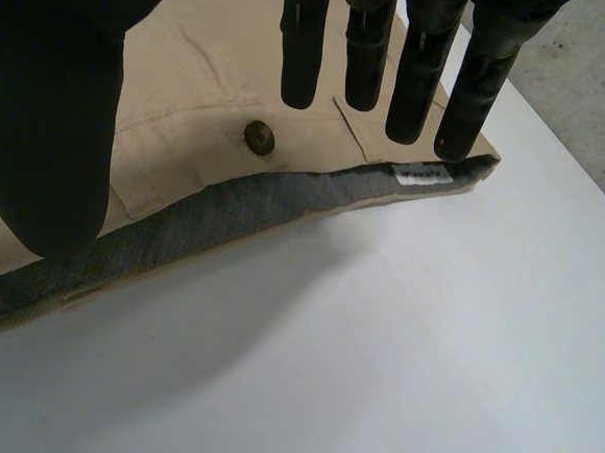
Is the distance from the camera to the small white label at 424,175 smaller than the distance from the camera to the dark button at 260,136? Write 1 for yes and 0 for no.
0
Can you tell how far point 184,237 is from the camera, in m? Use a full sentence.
Point 184,237 sits 0.166 m from the camera.
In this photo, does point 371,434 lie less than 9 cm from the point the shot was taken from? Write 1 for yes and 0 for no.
0
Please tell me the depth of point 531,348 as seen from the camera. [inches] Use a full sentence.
Relative to the camera, point 531,348 sits at a depth of 11.3 in.
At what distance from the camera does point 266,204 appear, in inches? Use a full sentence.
Along the camera's viewing axis, point 266,204 is 7.9 in out.
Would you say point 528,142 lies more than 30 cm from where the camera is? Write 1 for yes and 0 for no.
1
